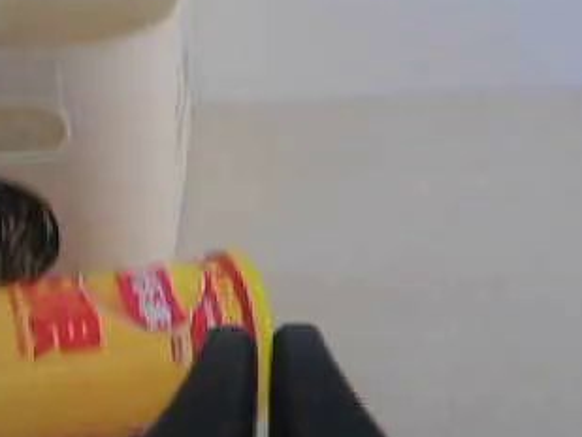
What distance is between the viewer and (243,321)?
36.0 centimetres

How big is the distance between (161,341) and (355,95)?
15.02 inches

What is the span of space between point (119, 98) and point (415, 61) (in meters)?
0.320

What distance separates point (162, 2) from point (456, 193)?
0.221m

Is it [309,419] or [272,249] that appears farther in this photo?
[272,249]

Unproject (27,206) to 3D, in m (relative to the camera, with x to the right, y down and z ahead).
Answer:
(-0.125, -0.006, 0.439)

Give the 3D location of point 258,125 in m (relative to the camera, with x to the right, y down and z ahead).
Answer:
(-0.023, -0.067, 0.667)

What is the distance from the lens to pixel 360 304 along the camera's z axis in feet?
1.582

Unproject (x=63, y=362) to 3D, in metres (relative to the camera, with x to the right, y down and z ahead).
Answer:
(-0.083, 0.052, 0.341)

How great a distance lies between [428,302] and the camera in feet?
1.585

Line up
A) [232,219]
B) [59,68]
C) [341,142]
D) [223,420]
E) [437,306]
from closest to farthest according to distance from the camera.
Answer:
[223,420] → [59,68] → [437,306] → [232,219] → [341,142]

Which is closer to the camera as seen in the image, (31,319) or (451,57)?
(31,319)

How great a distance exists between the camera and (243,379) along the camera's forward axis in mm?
102

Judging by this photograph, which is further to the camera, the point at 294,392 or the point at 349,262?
the point at 349,262

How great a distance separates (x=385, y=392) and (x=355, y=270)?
0.097 metres

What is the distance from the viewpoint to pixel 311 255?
522 mm

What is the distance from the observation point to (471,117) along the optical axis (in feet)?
2.213

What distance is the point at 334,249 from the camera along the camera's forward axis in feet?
1.729

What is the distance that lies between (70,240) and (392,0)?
317 millimetres

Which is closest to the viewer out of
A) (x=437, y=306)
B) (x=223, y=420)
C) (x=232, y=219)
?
(x=223, y=420)

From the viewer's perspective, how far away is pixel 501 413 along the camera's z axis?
415mm

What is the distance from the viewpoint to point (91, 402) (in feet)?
1.135

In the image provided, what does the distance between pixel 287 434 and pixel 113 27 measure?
542mm
